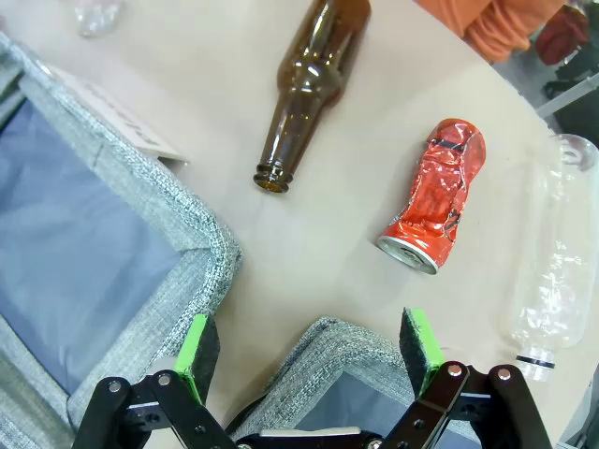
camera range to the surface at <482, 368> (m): 0.269
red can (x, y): <435, 196>
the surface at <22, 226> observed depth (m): 0.215
